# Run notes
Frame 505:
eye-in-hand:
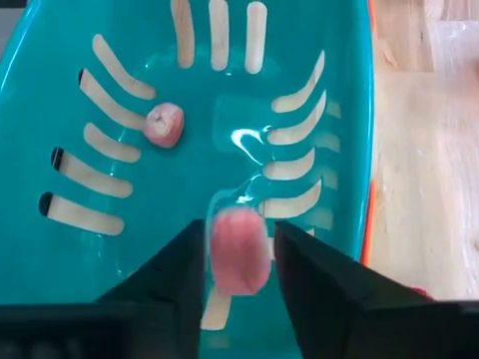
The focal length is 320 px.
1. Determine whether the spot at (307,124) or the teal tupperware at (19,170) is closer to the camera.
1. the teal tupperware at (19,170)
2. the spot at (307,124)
1
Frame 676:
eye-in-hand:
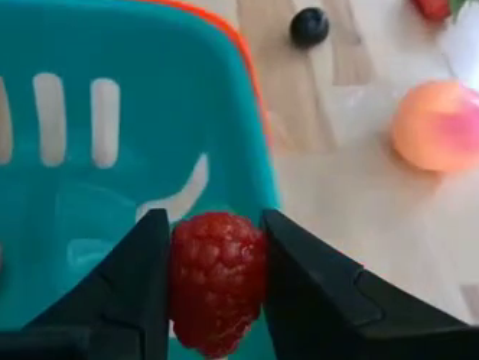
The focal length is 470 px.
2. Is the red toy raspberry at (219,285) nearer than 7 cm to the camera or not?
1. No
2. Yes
1
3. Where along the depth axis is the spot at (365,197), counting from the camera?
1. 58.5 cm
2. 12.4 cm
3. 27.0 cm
3
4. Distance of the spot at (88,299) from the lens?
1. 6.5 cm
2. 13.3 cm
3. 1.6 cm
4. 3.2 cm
1
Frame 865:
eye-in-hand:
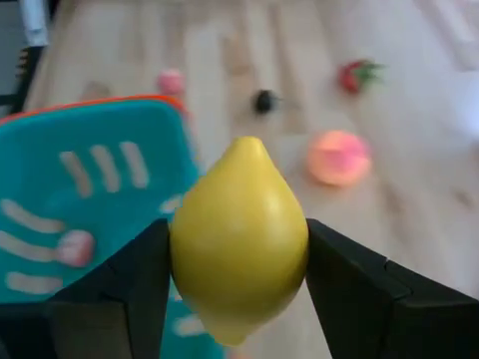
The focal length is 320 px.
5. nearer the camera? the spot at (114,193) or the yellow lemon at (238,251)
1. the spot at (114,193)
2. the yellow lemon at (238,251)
2
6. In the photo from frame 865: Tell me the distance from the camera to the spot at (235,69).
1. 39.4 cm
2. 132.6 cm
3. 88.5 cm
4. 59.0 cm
1
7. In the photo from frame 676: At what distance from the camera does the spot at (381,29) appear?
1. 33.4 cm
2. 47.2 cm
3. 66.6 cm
1
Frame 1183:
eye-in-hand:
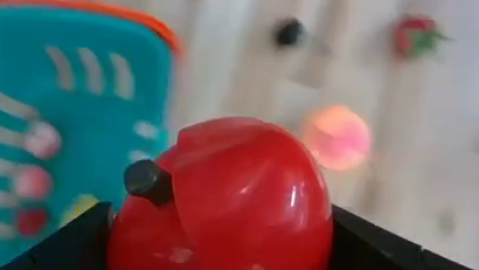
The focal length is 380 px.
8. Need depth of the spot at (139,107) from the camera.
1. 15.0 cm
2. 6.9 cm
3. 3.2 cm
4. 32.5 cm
4
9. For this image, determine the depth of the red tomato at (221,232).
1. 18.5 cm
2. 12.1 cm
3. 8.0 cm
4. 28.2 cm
3
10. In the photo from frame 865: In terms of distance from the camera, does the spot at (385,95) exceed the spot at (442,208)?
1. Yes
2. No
1
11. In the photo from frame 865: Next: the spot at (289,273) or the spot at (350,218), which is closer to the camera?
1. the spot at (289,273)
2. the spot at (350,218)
1
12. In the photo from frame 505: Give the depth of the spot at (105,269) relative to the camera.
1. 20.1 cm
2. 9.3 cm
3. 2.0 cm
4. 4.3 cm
1
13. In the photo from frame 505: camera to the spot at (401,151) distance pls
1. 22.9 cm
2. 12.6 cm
1
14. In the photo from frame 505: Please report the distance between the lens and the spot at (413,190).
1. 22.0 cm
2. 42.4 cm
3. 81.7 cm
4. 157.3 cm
1
